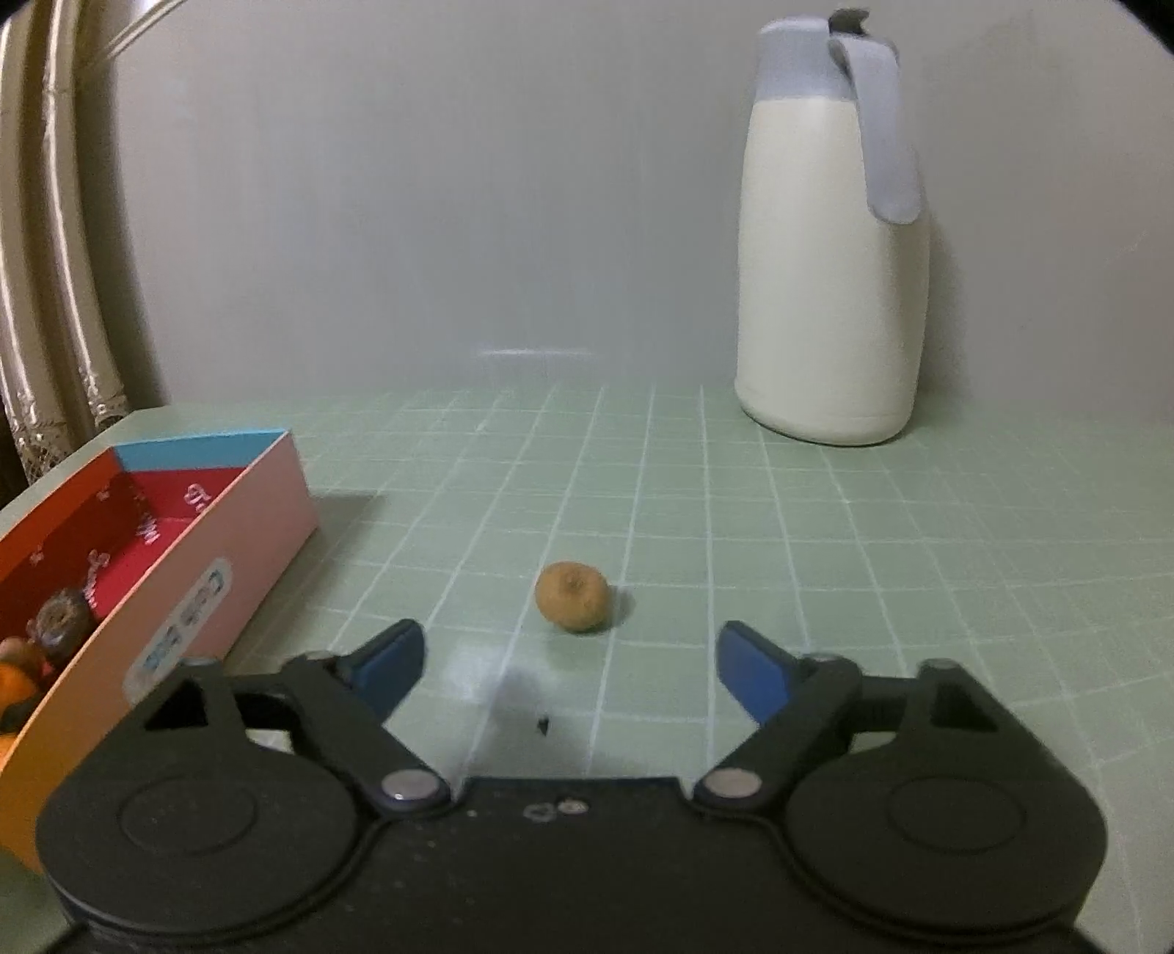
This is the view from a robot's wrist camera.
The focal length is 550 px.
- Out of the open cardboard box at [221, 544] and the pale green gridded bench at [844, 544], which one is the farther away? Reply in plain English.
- Of the open cardboard box at [221, 544] and the pale green gridded bench at [844, 544], the more remote from the camera is the pale green gridded bench.
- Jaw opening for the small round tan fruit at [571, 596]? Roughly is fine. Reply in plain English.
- In reality, the small round tan fruit at [571, 596] is 3 cm wide.
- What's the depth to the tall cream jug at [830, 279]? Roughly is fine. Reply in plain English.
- The tall cream jug at [830, 279] lies at roughly 26 cm from the camera.
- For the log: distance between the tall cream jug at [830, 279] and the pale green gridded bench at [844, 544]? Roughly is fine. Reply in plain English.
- The 3D distance between the tall cream jug at [830, 279] and the pale green gridded bench at [844, 544] comes to 14 cm.
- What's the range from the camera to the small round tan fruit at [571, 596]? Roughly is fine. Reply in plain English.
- The small round tan fruit at [571, 596] sits 19 cm from the camera.
